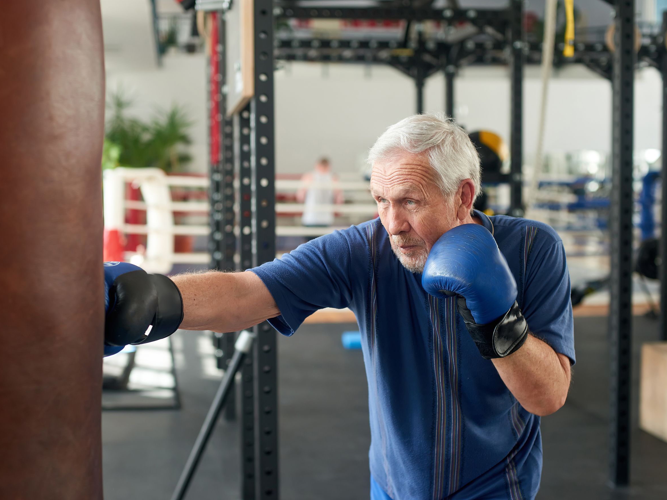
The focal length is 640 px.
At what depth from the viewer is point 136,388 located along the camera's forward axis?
4.19 metres

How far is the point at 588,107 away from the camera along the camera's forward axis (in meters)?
15.6

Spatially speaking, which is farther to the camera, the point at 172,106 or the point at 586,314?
the point at 172,106

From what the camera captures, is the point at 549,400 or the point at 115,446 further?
the point at 115,446

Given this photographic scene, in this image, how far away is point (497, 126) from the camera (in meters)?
15.1

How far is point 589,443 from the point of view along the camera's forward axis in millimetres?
3390

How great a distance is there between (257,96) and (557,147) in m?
14.9

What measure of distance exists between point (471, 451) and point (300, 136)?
1369 cm

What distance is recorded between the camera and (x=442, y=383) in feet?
4.70

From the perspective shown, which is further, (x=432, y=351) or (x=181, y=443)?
(x=181, y=443)

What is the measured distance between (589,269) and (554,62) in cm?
463

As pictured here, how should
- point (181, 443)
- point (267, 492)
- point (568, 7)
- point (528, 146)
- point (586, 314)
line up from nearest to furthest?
point (267, 492) → point (568, 7) → point (181, 443) → point (586, 314) → point (528, 146)

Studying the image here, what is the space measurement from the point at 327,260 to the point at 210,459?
199 cm

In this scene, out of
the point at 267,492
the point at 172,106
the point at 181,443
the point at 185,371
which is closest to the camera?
the point at 267,492

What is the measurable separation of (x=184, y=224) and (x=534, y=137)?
31.1 ft

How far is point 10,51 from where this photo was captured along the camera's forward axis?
0.56 meters

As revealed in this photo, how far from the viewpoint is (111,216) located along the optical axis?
17.0ft

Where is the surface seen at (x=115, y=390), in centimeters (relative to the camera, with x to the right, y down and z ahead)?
(-144, 93, 414)

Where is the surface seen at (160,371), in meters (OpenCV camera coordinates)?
(-1.28, 0.90, 4.66)

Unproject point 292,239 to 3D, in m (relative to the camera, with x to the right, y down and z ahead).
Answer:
(-0.81, -0.21, 12.44)

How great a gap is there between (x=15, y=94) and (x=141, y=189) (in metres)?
6.18

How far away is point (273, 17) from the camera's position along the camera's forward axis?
193 cm

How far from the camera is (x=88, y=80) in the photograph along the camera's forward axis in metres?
0.63
